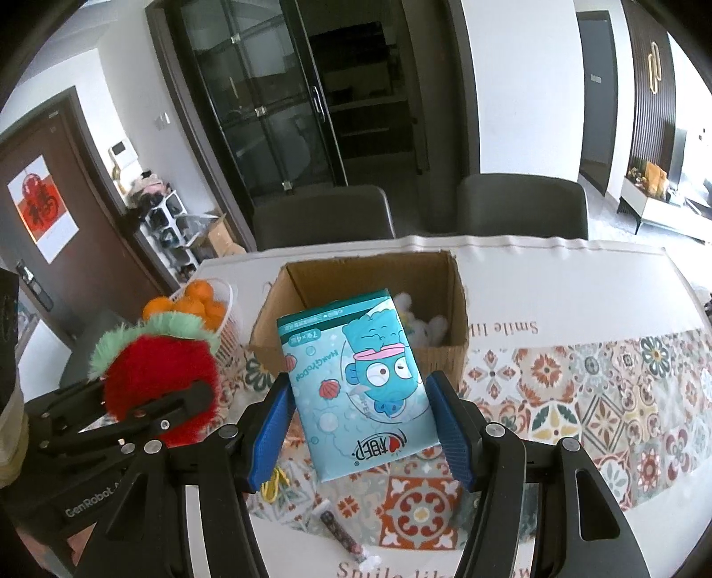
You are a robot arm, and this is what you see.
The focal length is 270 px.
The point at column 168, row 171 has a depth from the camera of 53.0 inches.
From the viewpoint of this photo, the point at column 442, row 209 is 63.8 inches away.
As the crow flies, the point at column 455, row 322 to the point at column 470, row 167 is 46.3 inches.
